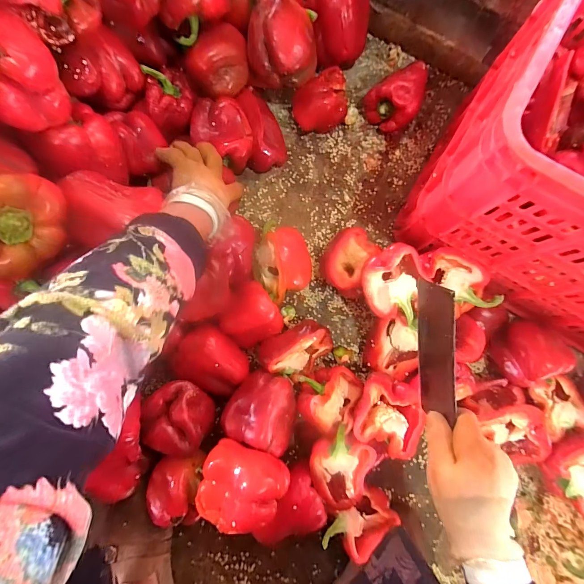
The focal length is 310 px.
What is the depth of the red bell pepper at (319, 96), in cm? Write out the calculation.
Opposite edges: (324, 69), (324, 133)
Physical size: about 11.4 cm
Size in the image = 133 - 69 = 64 px
Depth = focal length * physical size / size in the image = 310 * 11.4 / 64 = 55.2 cm
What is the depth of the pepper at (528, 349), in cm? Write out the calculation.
Opposite edges: (510, 321), (563, 374)
Physical size: about 11.6 cm
Size in the image = sqrt((563 - 510)^2 + (374 - 321)^2) = 75 px
Depth = focal length * physical size / size in the image = 310 * 11.6 / 75 = 47.9 cm
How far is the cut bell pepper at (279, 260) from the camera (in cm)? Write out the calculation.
Opposite edges: (279, 227), (279, 303)
Physical size: about 12.2 cm
Size in the image = 303 - 227 = 76 px
Depth = focal length * physical size / size in the image = 310 * 12.2 / 76 = 49.8 cm
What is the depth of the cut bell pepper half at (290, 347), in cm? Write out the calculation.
Opposite edges: (263, 368), (330, 333)
Physical size: about 11.7 cm
Size in the image = sqrt((330 - 263)^2 + (368 - 333)^2) = 76 px
Depth = focal length * physical size / size in the image = 310 * 11.7 / 76 = 47.7 cm
